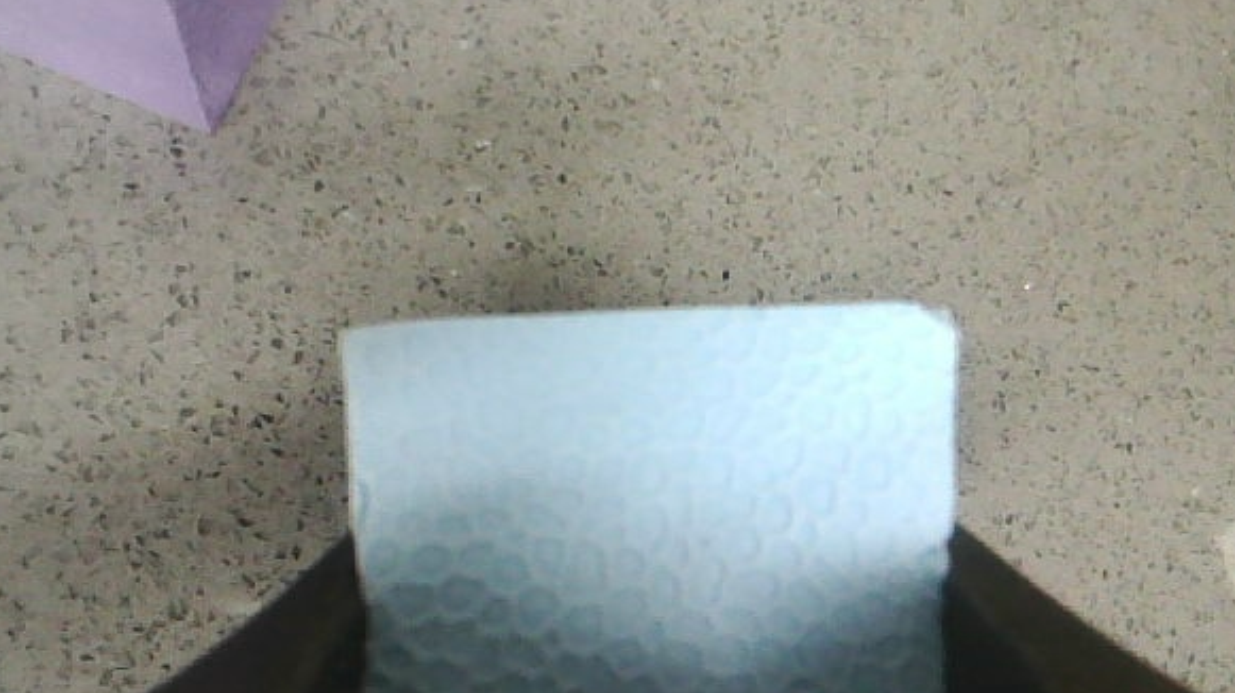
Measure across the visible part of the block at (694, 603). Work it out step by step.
Actual size ~ 5.5 cm
Opposite edges: (366, 603), (942, 603)
Apparent size = 942 - 366 = 576 px
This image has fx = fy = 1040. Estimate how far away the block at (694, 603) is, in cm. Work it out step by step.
Distance from the camera = focal length * actual size / apparent size = 1040 * 5.5 / 576 = 9.9 cm
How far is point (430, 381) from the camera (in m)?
0.098
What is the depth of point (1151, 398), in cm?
28.2
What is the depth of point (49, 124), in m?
0.219
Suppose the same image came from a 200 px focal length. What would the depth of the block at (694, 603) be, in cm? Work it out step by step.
Distance from the camera = focal length * actual size / apparent size = 200 * 5.5 / 576 = 1.9 cm
